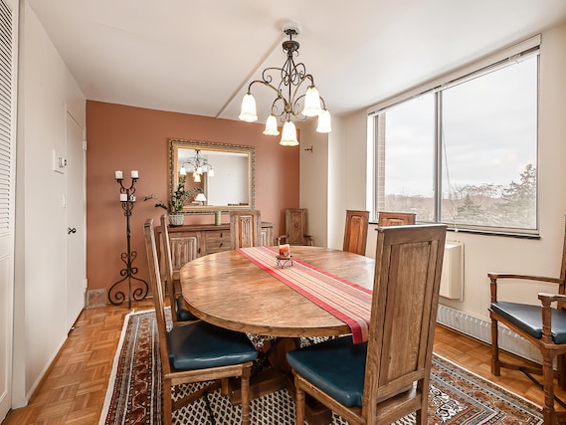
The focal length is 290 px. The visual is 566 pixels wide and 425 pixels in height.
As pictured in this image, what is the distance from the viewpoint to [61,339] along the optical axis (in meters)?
2.38

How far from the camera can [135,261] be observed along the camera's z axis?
3.66 meters

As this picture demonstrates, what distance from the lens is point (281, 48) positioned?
7.44ft

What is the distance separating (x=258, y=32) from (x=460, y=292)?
2.71 m

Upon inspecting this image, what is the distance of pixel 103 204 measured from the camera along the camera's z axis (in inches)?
137

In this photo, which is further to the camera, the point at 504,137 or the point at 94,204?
the point at 94,204

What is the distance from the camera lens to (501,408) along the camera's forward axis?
1.61m

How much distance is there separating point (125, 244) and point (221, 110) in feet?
6.76

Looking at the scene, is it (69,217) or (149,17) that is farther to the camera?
(69,217)

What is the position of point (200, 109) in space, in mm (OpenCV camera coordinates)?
(-1061, -1323, 3735)

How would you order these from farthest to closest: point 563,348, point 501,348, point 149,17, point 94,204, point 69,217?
1. point 94,204
2. point 69,217
3. point 501,348
4. point 149,17
5. point 563,348

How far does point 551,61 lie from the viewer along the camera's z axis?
6.49 feet

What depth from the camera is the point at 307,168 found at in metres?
4.45

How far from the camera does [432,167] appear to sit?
2917mm

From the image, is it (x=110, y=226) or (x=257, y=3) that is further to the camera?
(x=110, y=226)

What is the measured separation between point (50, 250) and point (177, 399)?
4.66 feet

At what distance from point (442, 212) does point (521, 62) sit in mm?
1362

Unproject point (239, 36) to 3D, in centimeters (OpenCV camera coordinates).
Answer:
(-32, -129, 212)

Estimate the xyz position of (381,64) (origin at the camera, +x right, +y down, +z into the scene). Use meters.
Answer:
(0.87, -1.31, 2.52)

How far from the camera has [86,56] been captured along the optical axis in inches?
94.7

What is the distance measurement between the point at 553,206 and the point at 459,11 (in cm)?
147

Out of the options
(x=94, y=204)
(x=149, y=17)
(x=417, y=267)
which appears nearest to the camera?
(x=417, y=267)

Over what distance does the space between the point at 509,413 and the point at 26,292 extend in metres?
2.86
